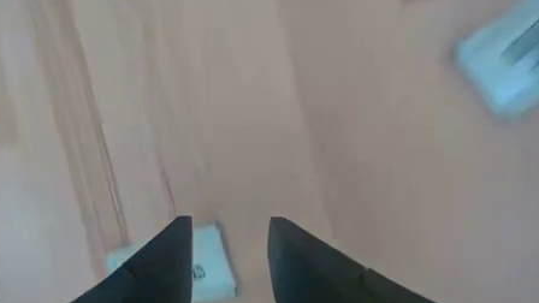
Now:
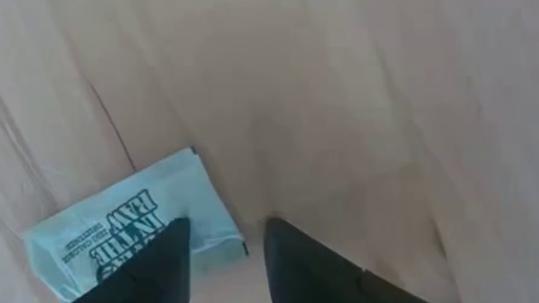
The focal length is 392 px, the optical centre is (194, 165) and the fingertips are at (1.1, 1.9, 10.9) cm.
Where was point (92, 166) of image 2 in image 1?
[154, 222]
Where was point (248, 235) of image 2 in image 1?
[240, 284]
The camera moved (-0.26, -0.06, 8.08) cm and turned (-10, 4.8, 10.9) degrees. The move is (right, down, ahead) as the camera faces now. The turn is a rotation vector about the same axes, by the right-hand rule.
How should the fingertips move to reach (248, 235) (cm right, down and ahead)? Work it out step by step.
Same point in image 1: (240, 284)
Lens distortion: small
Corrected for the turn = (240, 284) rotated by (10, -4.8, -10.9) degrees = (220, 205)
Disparity in y = 205 - 235 = -30 px
Pixels from centre = 205 - 165 = 40 px
Depth = (focal length * move down - pixels from centre * move ahead) / disparity = (392 * (-0.06) - 40 * 8.08) / (-30) = (-23.52 - 323.2) / (-30) = -346.72 / (-30) = 11.6 cm
Right of the camera = (x - centre x) * depth / focal length = (248 - 194) * 11.6 / 392 = 1.6 cm
Down from the camera = (y - centre y) * depth / focal length = (235 - 165) * 11.6 / 392 = 2.1 cm
From the fingertips = (right, down, depth) - fingertips = (1.6, 2.1, 11.6) - (1.1, 1.9, 10.9) = (0.5, 0.2, 0.7) cm
Between the fingers? yes
